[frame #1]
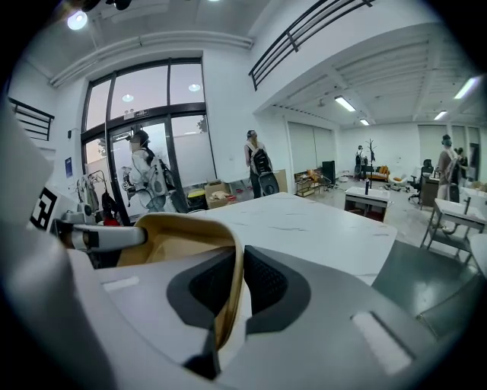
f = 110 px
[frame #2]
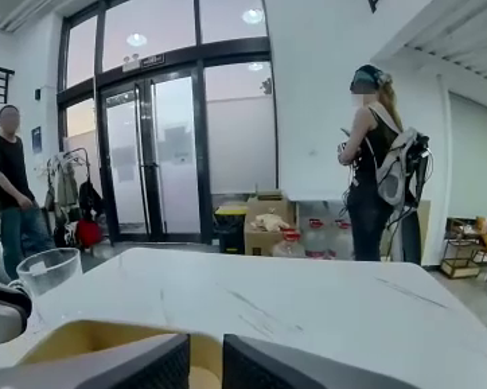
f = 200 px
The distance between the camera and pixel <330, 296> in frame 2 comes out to 0.27 m.
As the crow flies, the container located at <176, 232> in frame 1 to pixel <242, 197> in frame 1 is 2.21 m.
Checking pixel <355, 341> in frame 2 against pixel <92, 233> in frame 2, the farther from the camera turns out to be pixel <92, 233> in frame 2.
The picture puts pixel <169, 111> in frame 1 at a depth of 2.18 m.
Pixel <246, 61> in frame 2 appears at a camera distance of 2.62 m.
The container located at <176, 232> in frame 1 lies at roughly 0.14 m from the camera.
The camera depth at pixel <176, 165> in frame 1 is 2.50 m.
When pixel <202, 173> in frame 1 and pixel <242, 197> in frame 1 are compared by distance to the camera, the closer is pixel <242, 197> in frame 1.
